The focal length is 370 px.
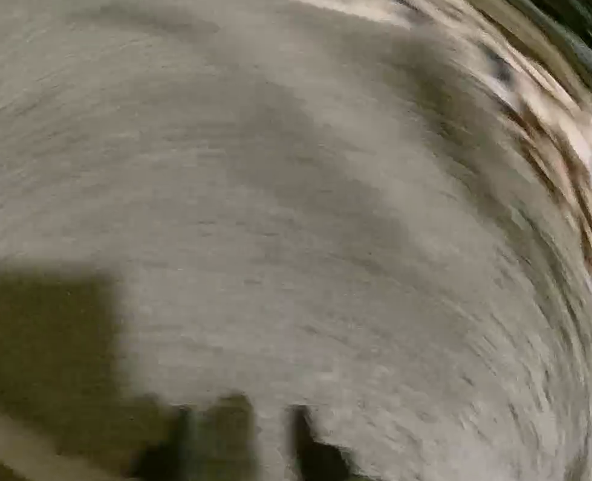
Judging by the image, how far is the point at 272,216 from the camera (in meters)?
0.16

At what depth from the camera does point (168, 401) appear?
0.15 m

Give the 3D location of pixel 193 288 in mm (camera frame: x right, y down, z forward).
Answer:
(-43, 20, 150)

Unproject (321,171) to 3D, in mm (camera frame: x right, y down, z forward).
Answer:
(12, -31, 164)

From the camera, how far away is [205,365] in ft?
0.49

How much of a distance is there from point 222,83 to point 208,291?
0.10 meters

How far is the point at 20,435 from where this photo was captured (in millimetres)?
132

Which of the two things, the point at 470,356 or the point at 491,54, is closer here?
the point at 470,356

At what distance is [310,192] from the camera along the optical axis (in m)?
0.16

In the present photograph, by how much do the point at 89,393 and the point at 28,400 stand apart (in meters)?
0.04

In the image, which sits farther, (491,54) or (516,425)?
(491,54)

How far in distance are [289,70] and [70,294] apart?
0.15 metres

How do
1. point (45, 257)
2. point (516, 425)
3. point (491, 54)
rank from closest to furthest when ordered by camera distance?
point (45, 257)
point (516, 425)
point (491, 54)

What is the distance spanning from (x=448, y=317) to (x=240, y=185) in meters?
0.12

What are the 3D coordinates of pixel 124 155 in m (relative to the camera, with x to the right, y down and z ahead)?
(-0.072, -0.039, 0.145)

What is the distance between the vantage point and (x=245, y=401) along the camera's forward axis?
0.506 feet

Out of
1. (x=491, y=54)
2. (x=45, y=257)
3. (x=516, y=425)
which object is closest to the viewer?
(x=45, y=257)

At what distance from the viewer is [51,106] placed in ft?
0.45

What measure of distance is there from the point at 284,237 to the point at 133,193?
6.7 centimetres

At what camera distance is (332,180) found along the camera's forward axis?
0.16 m

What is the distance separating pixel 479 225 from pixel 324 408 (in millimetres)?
126

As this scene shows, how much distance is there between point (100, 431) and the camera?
141 millimetres
